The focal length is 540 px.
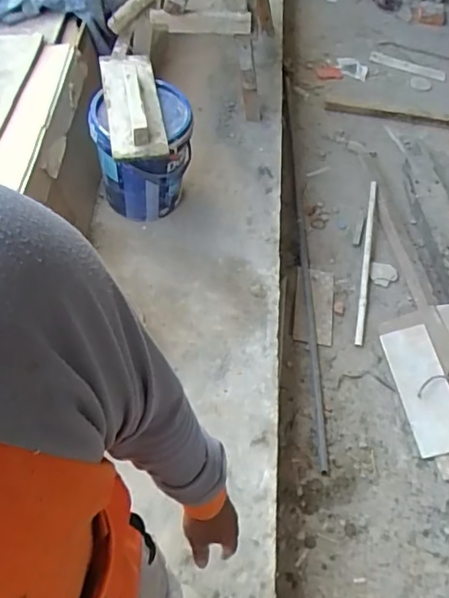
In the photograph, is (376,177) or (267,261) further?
(376,177)

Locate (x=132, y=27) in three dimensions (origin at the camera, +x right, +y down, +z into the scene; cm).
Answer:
(-35.0, -102.9, 201.7)

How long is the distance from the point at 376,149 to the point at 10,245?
109.09 inches

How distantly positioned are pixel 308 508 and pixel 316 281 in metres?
0.893

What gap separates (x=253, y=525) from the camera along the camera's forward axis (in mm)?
1364

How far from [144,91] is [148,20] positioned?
1.620 ft

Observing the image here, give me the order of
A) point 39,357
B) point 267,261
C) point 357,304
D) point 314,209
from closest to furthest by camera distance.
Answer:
point 39,357, point 267,261, point 357,304, point 314,209

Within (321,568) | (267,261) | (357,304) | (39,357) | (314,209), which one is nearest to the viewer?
(39,357)

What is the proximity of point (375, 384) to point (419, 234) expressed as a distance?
786 mm

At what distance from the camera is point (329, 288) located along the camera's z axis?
2.202 metres

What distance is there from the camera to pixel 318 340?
2050 mm

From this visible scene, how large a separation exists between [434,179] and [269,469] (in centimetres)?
175.4

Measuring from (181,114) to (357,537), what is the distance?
1.423m

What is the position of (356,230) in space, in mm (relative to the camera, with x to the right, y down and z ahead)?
(585, -303, 2399)

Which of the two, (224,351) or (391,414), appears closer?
(224,351)

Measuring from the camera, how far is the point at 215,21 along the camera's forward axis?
6.637 feet

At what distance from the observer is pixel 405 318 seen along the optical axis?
2.117 meters

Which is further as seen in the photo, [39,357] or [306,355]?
[306,355]

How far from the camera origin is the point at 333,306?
2171 mm

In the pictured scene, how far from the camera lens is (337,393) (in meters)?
1.954

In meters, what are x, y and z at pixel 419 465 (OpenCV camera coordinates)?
(0.652, 0.555, 1.827)

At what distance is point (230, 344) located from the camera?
165.9cm

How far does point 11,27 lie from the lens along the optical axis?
6.266ft
